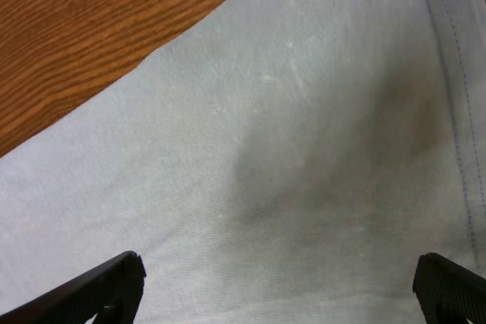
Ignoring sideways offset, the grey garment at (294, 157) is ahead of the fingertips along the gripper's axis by 6.2 cm.
